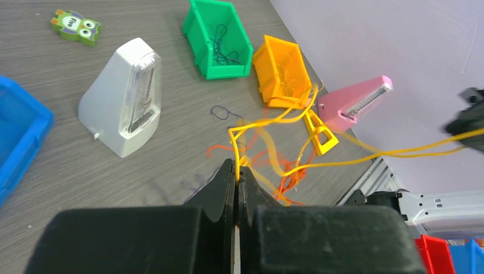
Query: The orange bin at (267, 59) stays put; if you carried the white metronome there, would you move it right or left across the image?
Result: right
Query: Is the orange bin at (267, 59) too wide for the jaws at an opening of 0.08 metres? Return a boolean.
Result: True
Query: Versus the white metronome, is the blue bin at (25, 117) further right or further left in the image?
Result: left
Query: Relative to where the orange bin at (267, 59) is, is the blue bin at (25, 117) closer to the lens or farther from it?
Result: closer
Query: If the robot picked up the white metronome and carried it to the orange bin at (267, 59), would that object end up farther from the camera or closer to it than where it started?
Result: farther
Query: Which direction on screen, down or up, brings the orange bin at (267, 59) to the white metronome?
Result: down
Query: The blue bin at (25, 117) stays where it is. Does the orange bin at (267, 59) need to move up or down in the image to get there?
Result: down
